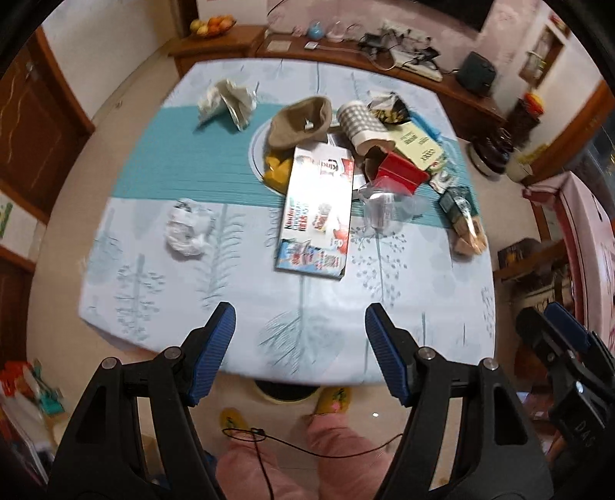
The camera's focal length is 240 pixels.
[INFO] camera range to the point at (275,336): 26.1 cm
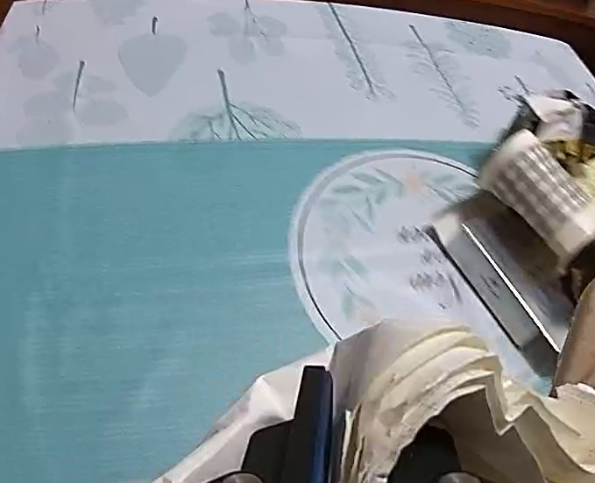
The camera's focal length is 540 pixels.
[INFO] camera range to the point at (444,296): 33.2 cm
